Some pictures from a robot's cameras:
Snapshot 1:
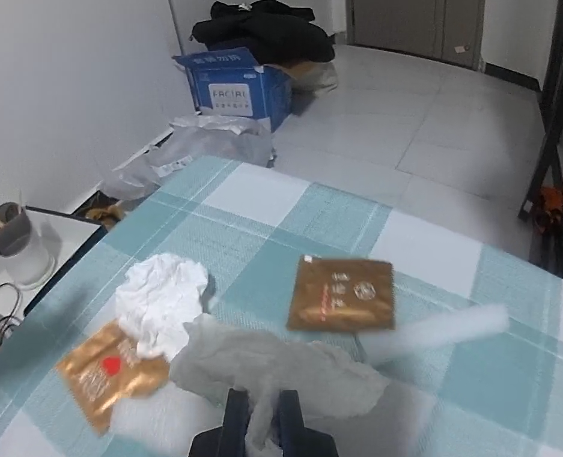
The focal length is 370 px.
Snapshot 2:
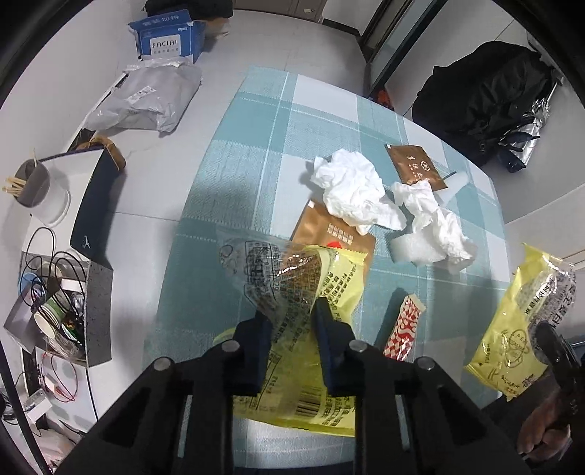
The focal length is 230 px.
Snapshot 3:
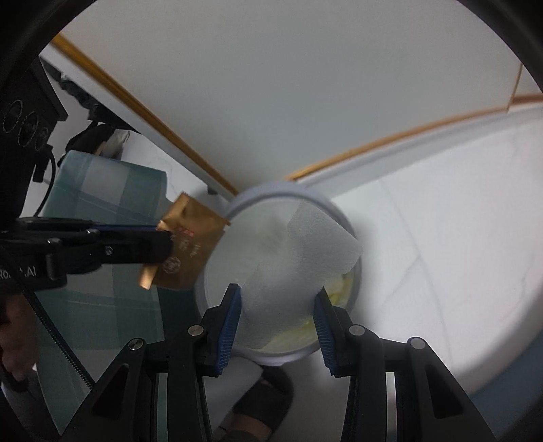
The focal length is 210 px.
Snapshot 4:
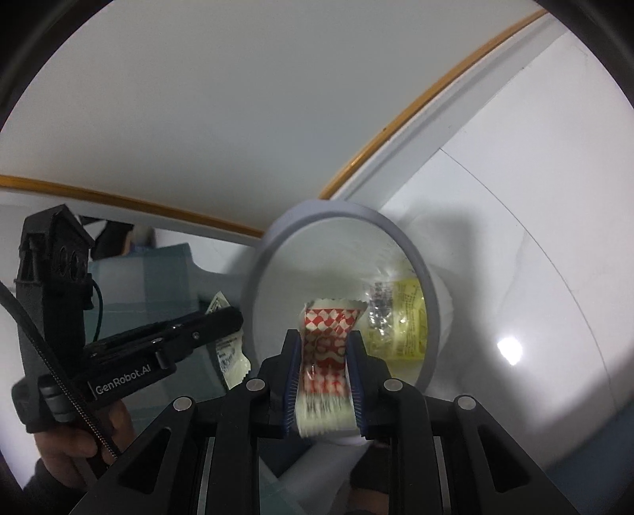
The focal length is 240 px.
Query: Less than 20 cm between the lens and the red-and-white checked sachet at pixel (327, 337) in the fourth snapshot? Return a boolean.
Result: true
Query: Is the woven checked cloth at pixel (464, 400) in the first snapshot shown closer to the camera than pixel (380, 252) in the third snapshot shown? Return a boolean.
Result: true
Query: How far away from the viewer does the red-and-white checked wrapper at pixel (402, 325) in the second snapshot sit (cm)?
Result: 14.5 cm
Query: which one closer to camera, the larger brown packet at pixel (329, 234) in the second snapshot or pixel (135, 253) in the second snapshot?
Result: the larger brown packet at pixel (329, 234) in the second snapshot
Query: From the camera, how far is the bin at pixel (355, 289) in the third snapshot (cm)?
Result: 19.5 cm
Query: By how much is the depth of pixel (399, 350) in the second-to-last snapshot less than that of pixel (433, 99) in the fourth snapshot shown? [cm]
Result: 16.1 cm
